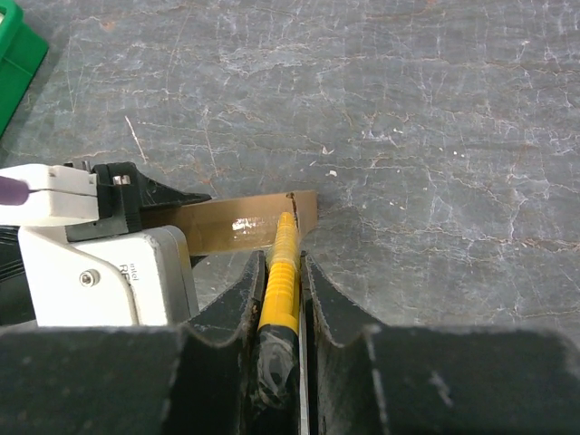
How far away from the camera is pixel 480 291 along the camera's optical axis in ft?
1.016

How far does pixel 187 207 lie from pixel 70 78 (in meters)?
0.345

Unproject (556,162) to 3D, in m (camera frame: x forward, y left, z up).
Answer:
(0.318, -0.243, 0.050)

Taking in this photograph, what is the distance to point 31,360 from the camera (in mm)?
32

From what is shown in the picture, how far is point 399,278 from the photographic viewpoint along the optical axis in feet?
1.065

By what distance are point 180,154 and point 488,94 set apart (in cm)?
32.2

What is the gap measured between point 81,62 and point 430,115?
42.5 centimetres

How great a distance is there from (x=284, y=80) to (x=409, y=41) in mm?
136

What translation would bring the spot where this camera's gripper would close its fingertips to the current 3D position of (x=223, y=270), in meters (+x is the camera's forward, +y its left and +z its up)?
(0.208, 0.063, -0.035)

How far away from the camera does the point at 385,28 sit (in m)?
0.374

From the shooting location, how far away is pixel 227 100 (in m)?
0.394

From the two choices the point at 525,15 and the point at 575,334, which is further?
the point at 525,15

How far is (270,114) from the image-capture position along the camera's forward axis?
380 mm

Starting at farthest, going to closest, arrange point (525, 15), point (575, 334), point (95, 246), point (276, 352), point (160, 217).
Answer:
point (525, 15) > point (575, 334) > point (160, 217) > point (95, 246) > point (276, 352)

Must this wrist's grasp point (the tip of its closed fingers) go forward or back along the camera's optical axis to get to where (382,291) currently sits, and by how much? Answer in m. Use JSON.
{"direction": "forward", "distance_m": 0.176}

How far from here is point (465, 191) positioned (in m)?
0.328

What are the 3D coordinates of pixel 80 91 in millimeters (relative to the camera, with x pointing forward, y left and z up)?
(436, 259, 158)

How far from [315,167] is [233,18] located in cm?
21.2

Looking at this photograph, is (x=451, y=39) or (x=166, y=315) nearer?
(x=166, y=315)

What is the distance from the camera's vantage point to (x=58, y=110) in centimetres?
43.7

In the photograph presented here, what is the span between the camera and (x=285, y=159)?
1.205 ft

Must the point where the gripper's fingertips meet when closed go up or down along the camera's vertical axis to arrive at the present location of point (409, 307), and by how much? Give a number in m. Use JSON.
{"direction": "down", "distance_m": 0.063}

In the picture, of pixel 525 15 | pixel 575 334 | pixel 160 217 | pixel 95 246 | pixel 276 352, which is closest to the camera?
pixel 276 352

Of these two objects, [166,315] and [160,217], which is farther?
[160,217]

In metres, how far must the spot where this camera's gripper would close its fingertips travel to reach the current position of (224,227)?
0.085

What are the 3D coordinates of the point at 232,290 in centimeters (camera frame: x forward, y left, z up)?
(10.3, 1.6, -2.1)

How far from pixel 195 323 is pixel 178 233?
56 mm
